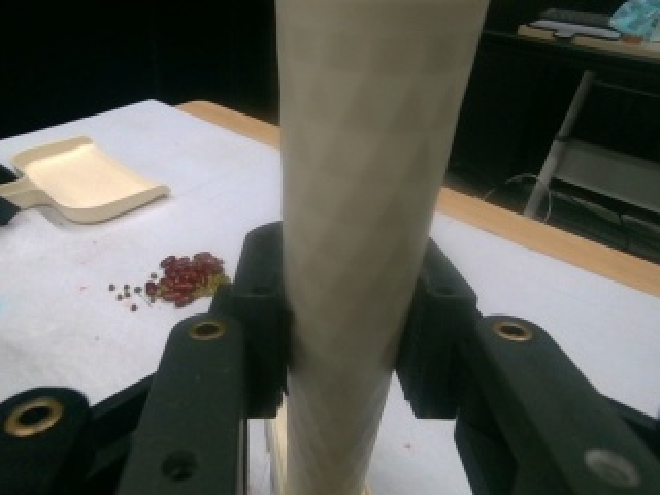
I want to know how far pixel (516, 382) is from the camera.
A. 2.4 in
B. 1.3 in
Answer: A
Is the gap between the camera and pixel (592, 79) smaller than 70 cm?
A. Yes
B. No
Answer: B
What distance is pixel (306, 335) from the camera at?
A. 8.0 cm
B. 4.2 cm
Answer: A
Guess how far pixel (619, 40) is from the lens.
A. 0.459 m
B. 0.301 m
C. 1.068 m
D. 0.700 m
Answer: C
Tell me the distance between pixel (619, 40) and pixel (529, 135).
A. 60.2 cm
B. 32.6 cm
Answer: A
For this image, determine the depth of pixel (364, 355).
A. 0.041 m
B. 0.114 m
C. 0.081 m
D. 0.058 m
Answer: C
